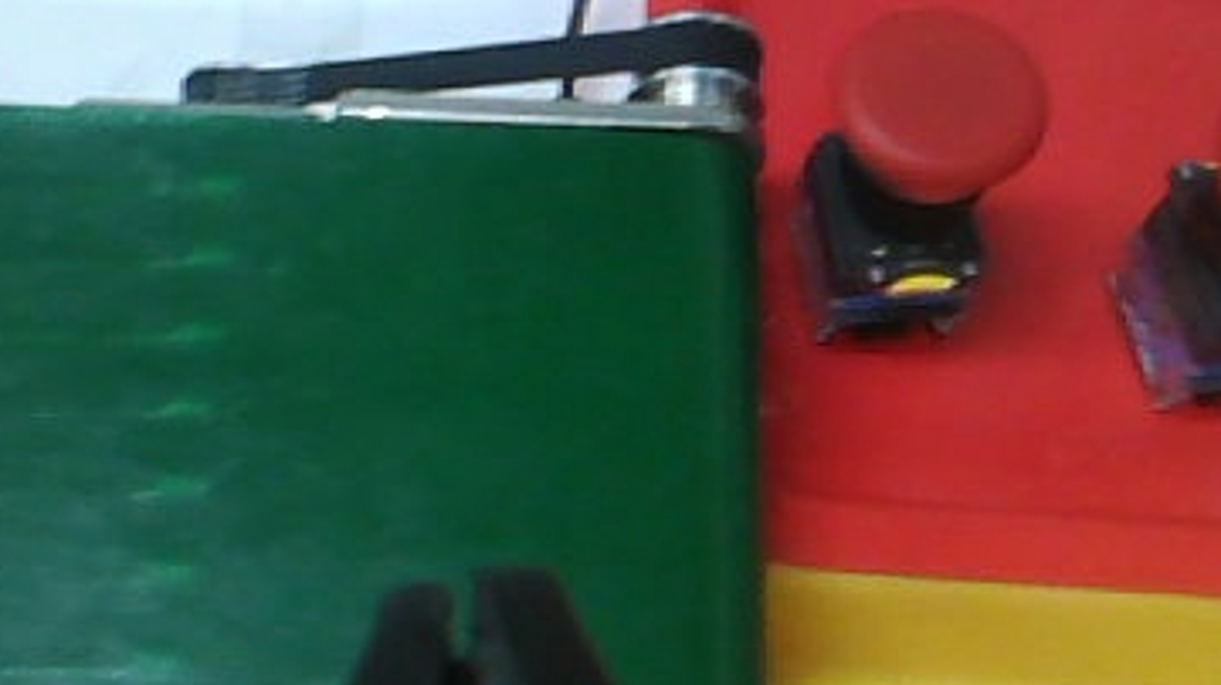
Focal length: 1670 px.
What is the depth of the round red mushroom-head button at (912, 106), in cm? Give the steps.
Actual size ≈ 3.6 cm
Edge pixels: (839, 106), (1046, 106)
Size in the image = 1046 − 839 = 207 px
Depth = focal length × actual size / size in the image = 1670 × 3.6 / 207 = 29.0 cm
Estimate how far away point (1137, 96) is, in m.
0.385
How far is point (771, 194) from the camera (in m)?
0.375
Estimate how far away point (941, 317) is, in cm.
34.3
